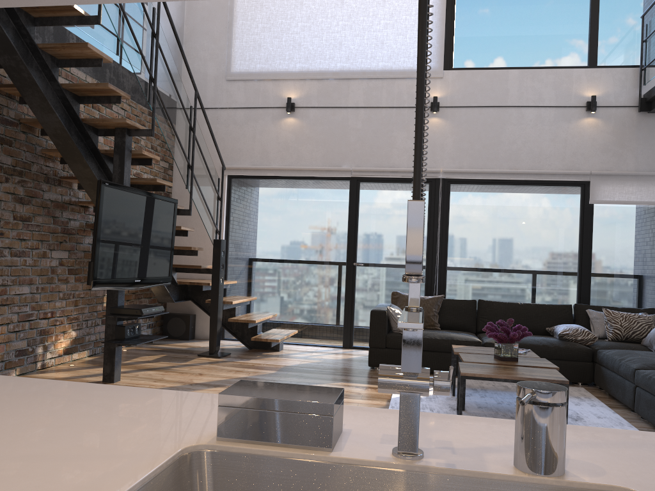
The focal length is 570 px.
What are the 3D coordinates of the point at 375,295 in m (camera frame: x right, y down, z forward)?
(0.57, 0.49, 6.74)

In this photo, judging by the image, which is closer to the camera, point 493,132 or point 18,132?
point 18,132

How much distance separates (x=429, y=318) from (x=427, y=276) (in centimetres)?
89

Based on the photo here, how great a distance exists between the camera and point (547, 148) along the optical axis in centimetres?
637

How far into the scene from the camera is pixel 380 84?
6.70 m

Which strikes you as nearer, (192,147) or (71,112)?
(71,112)

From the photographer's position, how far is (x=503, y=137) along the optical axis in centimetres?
645

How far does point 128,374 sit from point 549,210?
15.6 ft

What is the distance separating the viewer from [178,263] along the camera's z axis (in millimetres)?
7078

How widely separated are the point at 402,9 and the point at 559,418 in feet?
21.7

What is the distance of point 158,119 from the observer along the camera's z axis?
4.63m

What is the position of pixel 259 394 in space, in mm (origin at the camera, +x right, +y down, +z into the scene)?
(-116, 240, 970)

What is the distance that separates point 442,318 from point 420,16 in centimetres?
551

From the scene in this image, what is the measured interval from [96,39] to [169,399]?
5.32 meters

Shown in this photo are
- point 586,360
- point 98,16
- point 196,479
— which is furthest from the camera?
point 586,360

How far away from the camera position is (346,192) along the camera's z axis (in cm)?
681

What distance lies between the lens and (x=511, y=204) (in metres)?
6.50

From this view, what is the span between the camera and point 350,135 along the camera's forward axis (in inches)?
266

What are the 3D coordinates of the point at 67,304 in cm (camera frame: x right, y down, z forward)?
(-234, 45, 511)

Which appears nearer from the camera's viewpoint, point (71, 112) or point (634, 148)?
point (71, 112)

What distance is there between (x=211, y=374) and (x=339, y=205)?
2.75 metres

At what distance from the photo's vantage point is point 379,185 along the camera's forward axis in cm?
676

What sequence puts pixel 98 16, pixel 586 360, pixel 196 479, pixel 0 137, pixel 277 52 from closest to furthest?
1. pixel 196 479
2. pixel 98 16
3. pixel 0 137
4. pixel 586 360
5. pixel 277 52
